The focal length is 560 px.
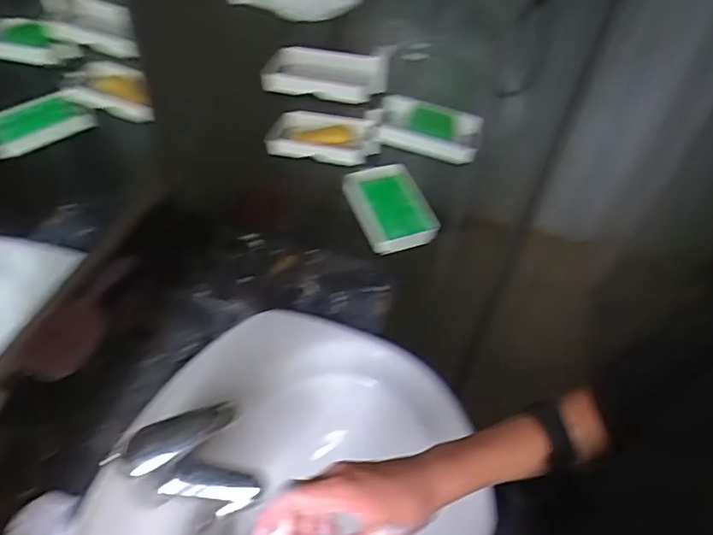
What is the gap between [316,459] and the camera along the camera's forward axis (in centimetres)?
73.6

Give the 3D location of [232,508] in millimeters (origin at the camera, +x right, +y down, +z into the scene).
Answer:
(-127, 248, 577)

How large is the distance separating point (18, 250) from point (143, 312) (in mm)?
228

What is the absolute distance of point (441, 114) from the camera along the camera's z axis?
782mm

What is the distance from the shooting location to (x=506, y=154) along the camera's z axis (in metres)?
1.007

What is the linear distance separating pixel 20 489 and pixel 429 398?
504 millimetres

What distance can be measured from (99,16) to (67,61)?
77mm

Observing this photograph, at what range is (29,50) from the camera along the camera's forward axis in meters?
0.755

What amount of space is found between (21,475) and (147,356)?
19.6cm

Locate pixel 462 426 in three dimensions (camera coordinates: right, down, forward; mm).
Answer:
(143, 215, 759)

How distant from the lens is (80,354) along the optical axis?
2.424 ft

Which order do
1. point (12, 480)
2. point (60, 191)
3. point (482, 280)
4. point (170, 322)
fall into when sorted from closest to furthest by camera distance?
1. point (12, 480)
2. point (170, 322)
3. point (482, 280)
4. point (60, 191)

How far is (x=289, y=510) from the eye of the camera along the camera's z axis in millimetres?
446

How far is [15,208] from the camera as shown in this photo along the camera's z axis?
1664 millimetres

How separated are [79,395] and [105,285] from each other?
17.1cm

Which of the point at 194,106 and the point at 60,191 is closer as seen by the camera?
the point at 194,106

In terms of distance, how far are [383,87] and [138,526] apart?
1.962 feet

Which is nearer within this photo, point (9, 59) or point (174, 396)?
point (174, 396)

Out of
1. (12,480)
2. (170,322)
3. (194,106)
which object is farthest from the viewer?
(170,322)

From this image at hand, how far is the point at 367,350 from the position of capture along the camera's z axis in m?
0.780

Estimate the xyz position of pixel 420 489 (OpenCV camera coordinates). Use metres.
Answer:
(0.050, 0.176, 0.444)

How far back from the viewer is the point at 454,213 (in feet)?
3.314

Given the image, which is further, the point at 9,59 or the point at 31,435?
the point at 9,59
